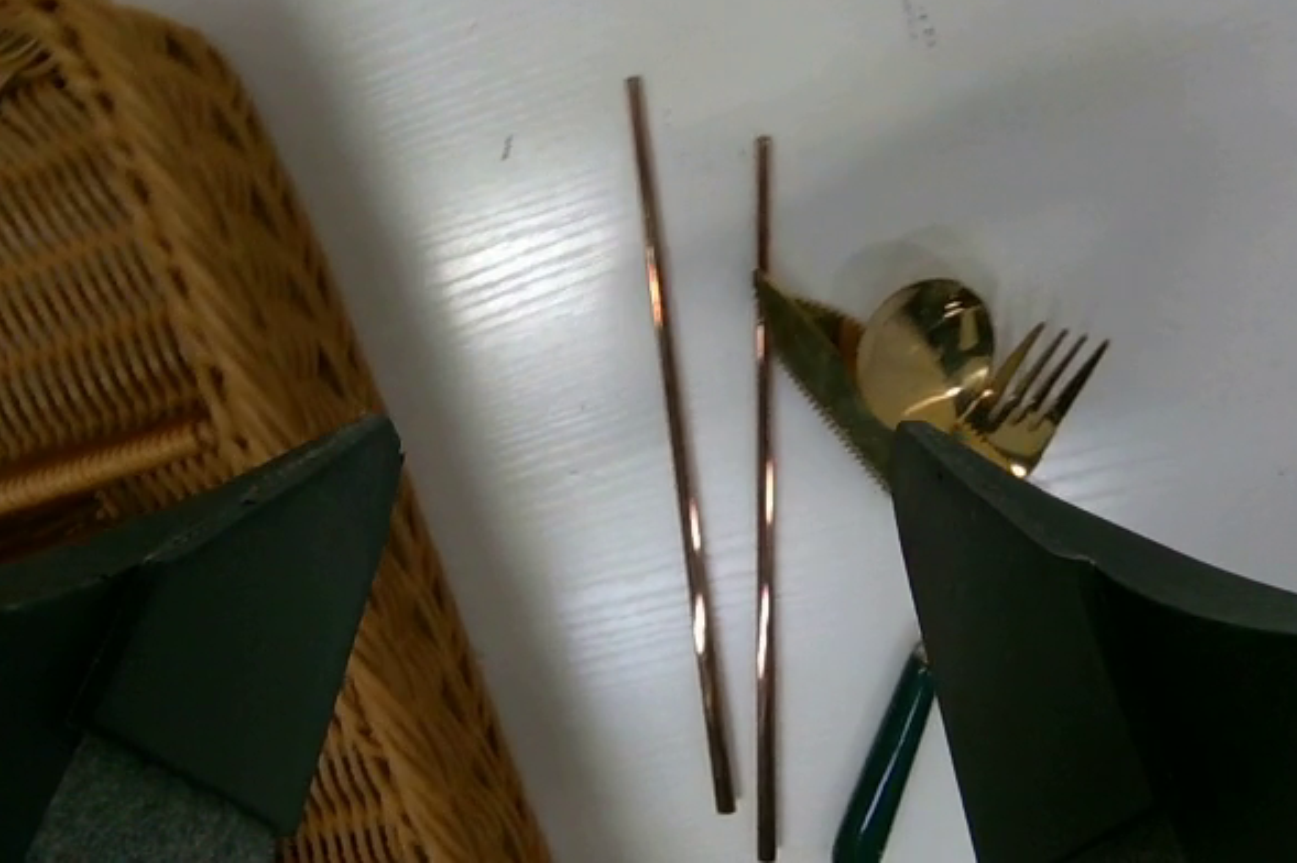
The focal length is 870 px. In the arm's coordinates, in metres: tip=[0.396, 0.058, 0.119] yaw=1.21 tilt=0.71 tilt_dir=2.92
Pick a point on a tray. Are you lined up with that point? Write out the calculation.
Tray: at (104, 247)
Going straight down, the gripper lands at: (699, 335)
Gap right in the picture ≈ -0.176 m
Gap up in the picture ≈ 0.025 m
Picture right, in the arm's axes = (cos(yaw), sin(yaw)) = (cos(1.21), sin(1.21)) = (0.353, 0.936)
Picture up, in the arm's axes = (-sin(yaw), cos(yaw)) = (-0.936, 0.353)
Move = gap right × picture right + gap up × picture up = -0.176 × (0.353, 0.936) + 0.025 × (-0.936, 0.353) = (-0.086, -0.156) m
Goal = tip + move = (0.396, 0.058) + (-0.086, -0.156) = (0.310, -0.098) m
Distance to move = √((-0.086)² + (-0.156)²) = 0.178 m
Lined up (within 0.02 m)? 0.178 ≥ 0.02, so no
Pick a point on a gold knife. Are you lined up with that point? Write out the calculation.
Gold knife: at (820, 384)
Going straight down, the gripper lands at: (699, 335)
Gap right in the picture ≈ 0.034 m
Gap up in the picture ≈ -0.012 m
Picture right, in the arm's axes = (cos(yaw), sin(yaw)) = (cos(1.21), sin(1.21)) = (0.353, 0.936)
Picture up, in the arm's axes = (-sin(yaw), cos(yaw)) = (-0.936, 0.353)
Move = gap right × picture right + gap up × picture up = 0.034 × (0.353, 0.936) + (-0.012) × (-0.936, 0.353) = (0.023, 0.028) m
Goal = tip + move = (0.396, 0.058) + (0.023, 0.028) = (0.419, 0.086) m
Distance to move = √(0.023² + 0.028²) = 0.036 m
Lined up (within 0.02 m)? 0.036 ≥ 0.02, so no
